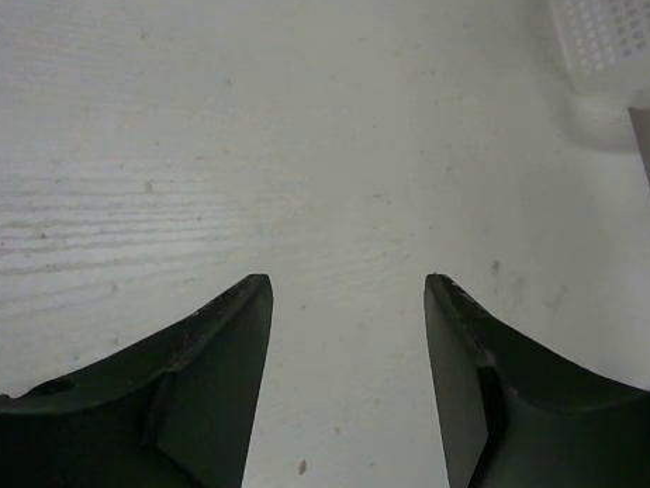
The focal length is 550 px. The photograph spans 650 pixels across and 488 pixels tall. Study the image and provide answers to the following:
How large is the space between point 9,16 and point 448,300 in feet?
0.611

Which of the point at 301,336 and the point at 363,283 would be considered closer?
the point at 301,336

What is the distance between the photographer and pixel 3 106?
193 mm

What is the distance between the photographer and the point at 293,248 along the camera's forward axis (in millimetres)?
262

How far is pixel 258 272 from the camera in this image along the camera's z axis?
0.247m

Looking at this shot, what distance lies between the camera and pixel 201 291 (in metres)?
0.228

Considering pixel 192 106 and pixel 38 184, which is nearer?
pixel 38 184

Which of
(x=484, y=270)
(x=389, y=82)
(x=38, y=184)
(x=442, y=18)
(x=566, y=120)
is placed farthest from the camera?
(x=566, y=120)

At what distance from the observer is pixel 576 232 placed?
0.469 m

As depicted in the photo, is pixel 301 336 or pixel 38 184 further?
pixel 301 336

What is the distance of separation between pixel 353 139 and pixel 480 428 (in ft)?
0.779

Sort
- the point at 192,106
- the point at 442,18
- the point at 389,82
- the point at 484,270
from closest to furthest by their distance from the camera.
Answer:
the point at 192,106
the point at 389,82
the point at 484,270
the point at 442,18

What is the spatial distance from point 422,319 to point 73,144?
0.656 feet

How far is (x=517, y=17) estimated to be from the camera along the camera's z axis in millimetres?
476

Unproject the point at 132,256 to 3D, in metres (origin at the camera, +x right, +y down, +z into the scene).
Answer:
(-0.072, 0.005, 0.212)

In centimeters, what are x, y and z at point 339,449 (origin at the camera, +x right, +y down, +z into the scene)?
(0.7, 9.5, 25.8)

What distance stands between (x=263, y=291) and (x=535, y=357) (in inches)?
3.14

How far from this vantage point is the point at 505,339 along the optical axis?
0.094 m

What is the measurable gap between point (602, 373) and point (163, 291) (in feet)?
1.269

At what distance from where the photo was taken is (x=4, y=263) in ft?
0.605

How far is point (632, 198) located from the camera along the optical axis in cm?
57.8

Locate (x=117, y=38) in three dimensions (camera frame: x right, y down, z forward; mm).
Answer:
(-84, -83, 224)

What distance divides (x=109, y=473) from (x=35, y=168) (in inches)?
6.34
